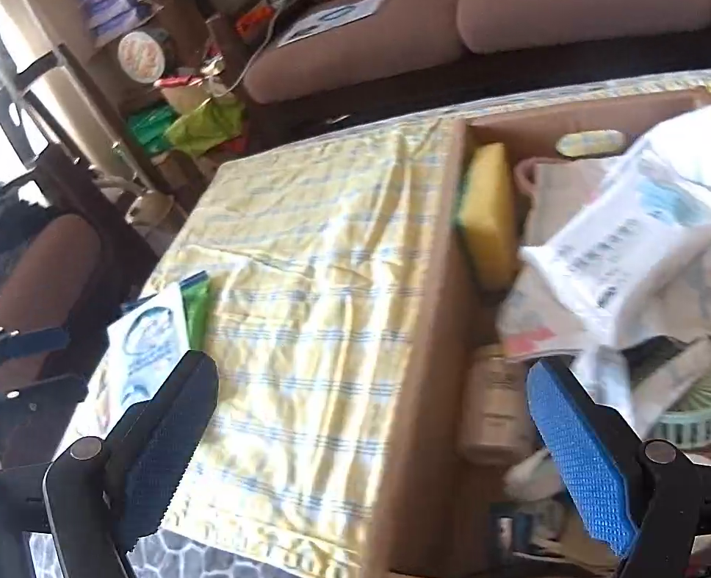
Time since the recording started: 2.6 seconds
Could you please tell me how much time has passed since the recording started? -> 2.6 seconds have passed since the recording started.
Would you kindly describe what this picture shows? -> A black gripper with blue pads is held above a table with a yellow checked cloth, next to a cardboard box filled with assorted items, with a brown sofa behind.
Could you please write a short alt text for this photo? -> A gripper reaches over a cloth-covered table beside an open box of household items.
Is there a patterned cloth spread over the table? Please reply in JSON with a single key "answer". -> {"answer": "yes"}
What's the z-distance of the point near x=707, y=407 from the camera? -> 17.2cm
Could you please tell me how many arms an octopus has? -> An octopus has eight arms.
Would you say the white wipes pack near x=634, y=245 lies more than 40cm from where the camera is? -> nope
